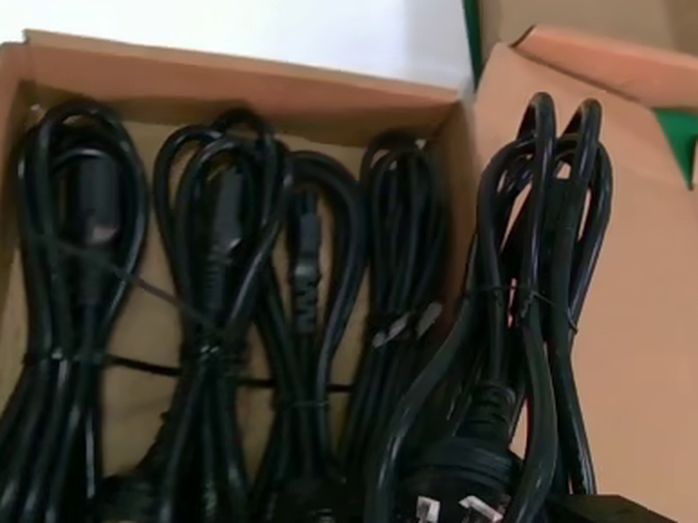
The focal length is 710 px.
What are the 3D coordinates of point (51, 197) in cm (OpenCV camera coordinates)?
(-11.5, -2.5, 28.2)

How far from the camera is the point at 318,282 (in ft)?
0.99

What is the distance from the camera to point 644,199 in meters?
0.38

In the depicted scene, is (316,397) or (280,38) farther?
(280,38)

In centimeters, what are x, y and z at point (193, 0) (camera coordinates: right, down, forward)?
(-7.6, -12.8, 34.6)

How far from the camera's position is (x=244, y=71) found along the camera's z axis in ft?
0.93

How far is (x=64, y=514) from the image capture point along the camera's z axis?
247 millimetres

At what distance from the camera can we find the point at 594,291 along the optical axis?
1.155 ft

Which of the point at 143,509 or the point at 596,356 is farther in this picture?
the point at 596,356

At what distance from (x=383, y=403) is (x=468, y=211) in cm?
8.8

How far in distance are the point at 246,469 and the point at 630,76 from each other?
282 millimetres

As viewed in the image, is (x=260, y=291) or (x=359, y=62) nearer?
(x=260, y=291)

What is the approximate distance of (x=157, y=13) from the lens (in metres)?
0.34

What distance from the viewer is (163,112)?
31.0 cm

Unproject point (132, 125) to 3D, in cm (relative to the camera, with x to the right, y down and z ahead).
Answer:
(-9.5, -6.0, 31.6)

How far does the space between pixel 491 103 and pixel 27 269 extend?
206 millimetres

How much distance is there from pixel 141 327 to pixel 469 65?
0.22 meters

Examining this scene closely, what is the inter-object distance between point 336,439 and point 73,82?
179 millimetres

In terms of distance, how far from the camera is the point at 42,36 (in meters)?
0.27

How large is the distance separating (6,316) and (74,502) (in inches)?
3.13

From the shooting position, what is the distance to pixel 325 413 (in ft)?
0.95

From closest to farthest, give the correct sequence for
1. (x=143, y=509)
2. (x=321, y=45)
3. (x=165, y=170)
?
(x=143, y=509)
(x=165, y=170)
(x=321, y=45)

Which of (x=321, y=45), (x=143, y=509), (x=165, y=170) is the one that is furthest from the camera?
(x=321, y=45)
